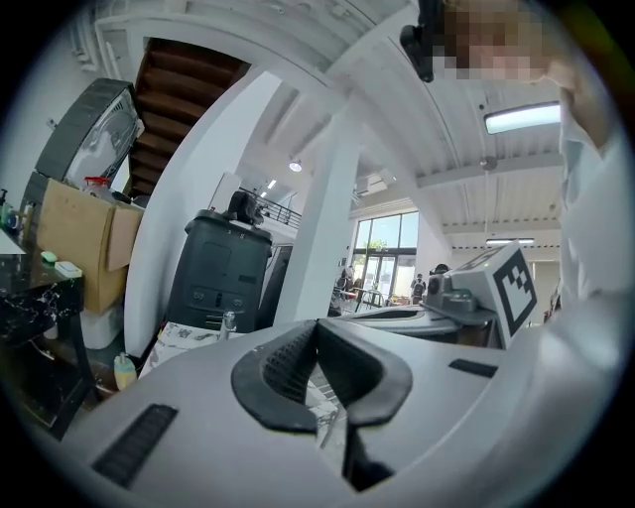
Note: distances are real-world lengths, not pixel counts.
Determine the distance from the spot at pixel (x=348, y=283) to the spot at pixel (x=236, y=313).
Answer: ~5.91 m
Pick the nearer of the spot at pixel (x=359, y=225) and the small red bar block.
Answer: no small red bar block in view
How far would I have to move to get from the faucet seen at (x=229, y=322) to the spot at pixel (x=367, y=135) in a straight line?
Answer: ~1.90 m
